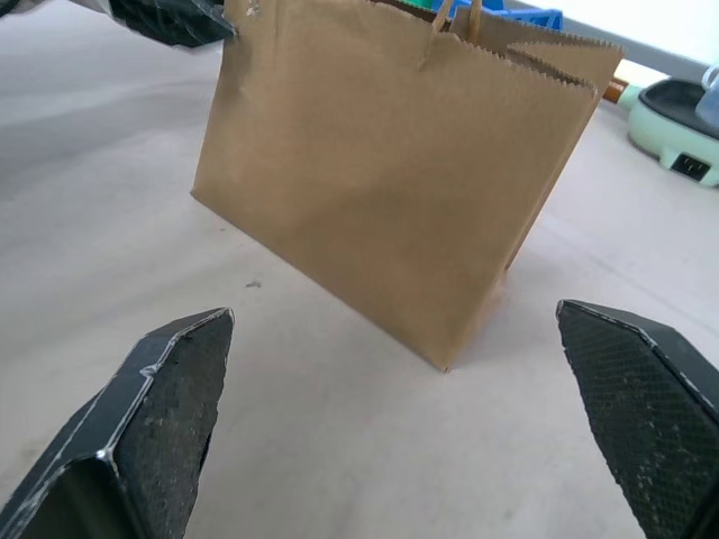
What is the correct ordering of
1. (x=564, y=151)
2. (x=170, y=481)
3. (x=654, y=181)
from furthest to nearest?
(x=654, y=181), (x=564, y=151), (x=170, y=481)

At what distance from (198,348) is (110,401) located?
0.020 metres

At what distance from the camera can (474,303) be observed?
0.194 m

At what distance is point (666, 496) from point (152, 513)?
0.076 meters

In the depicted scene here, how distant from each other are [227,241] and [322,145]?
0.086 metres

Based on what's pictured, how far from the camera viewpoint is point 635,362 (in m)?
0.074

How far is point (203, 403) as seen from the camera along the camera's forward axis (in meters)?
0.083

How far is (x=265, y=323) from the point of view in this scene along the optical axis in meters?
0.221

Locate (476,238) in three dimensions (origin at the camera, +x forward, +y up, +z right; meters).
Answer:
(0.185, 0.013, 0.051)

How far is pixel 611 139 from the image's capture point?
0.441m

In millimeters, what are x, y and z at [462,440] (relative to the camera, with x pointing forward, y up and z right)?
(185, -72, 45)

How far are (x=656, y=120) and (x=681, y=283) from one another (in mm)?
232

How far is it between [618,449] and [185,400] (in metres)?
0.076

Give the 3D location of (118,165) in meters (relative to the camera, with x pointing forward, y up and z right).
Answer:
(0.291, 0.069, -0.156)

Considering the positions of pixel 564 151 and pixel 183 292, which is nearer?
pixel 564 151

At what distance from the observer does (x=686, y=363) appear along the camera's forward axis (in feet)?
0.219

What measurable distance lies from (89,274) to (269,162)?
108 millimetres

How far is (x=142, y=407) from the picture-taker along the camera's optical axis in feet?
0.204

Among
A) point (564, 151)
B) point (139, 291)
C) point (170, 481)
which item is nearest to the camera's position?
point (170, 481)

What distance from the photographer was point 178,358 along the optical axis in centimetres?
7.3

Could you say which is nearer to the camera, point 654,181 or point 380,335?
point 380,335

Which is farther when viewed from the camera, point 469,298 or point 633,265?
point 633,265

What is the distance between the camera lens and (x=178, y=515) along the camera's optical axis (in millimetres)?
70
